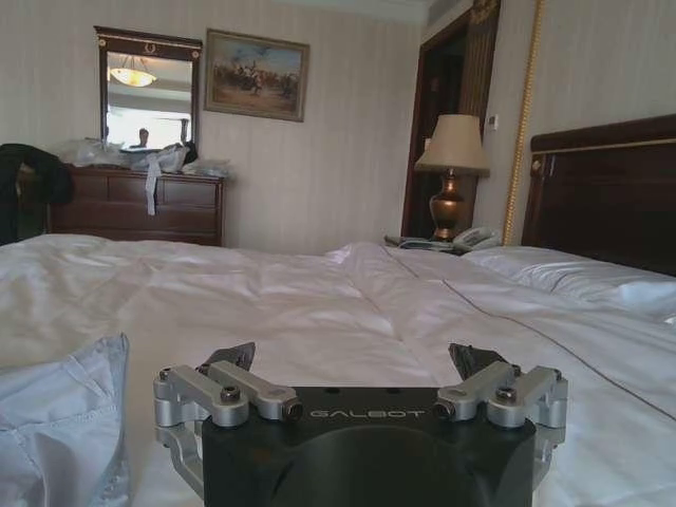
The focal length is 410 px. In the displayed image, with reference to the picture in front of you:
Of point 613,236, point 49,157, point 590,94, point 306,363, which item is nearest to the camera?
point 306,363

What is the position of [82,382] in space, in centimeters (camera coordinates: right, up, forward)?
(-24.3, -12.3, 39.7)

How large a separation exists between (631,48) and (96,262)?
2.040 metres

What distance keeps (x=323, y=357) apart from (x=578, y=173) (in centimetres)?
159.6

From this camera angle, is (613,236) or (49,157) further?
(49,157)

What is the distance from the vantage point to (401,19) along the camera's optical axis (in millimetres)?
3502

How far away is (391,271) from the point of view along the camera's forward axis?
1163 millimetres

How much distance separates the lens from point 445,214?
2.442 metres

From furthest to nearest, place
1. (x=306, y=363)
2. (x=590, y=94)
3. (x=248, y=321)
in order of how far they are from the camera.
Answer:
1. (x=590, y=94)
2. (x=248, y=321)
3. (x=306, y=363)

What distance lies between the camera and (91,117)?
3.173 meters

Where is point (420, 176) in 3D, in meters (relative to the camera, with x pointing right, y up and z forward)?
(0.773, 0.701, 3.646)

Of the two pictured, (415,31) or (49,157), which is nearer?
(49,157)

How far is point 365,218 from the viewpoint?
3.764 metres

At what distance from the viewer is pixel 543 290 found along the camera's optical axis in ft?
3.002

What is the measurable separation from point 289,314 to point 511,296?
469mm

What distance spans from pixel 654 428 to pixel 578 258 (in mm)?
1268

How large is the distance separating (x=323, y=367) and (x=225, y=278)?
0.588 m

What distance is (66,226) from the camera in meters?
2.844

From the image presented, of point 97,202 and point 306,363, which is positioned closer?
point 306,363

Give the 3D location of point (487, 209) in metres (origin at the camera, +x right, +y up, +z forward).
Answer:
(0.922, 0.279, 2.467)

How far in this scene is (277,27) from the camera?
130.85 inches

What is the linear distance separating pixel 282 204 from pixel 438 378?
312.1 centimetres

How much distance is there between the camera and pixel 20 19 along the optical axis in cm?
297.6
